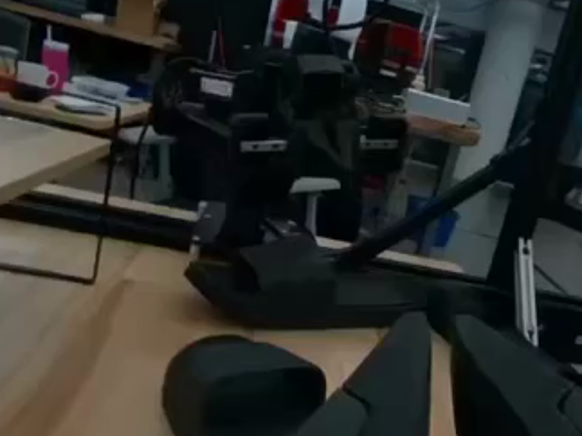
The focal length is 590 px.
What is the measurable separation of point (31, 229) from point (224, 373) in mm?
453

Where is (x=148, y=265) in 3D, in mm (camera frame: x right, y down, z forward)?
(-160, 56, 707)

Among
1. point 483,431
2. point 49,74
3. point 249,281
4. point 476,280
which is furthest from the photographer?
point 49,74

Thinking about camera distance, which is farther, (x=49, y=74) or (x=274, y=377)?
(x=49, y=74)

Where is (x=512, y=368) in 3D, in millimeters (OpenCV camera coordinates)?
(30, 21, 76)

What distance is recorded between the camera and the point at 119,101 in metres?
2.458

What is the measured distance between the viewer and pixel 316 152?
23.34 inches

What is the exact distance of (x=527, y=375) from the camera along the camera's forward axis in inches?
2.88

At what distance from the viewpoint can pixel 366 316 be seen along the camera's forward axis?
2.120 ft

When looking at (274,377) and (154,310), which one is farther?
(154,310)

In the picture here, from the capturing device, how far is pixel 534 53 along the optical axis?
4605 millimetres

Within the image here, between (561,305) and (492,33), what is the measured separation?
172.63 inches

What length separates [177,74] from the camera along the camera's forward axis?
2.800ft

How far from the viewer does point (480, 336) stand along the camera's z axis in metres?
0.089

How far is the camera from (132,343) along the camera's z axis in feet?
1.724

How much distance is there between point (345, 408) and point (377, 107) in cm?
59.8

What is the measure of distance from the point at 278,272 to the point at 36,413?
26.4 cm

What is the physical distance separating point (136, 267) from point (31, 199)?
210 mm

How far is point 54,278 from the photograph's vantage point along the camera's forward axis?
0.624 metres

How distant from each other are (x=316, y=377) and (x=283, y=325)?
19.3cm

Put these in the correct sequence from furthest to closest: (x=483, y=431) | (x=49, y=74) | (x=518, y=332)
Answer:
(x=49, y=74), (x=518, y=332), (x=483, y=431)

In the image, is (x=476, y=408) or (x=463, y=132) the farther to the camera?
(x=463, y=132)

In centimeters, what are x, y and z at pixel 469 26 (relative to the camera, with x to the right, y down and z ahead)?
(145.5, -156.5, 464.5)
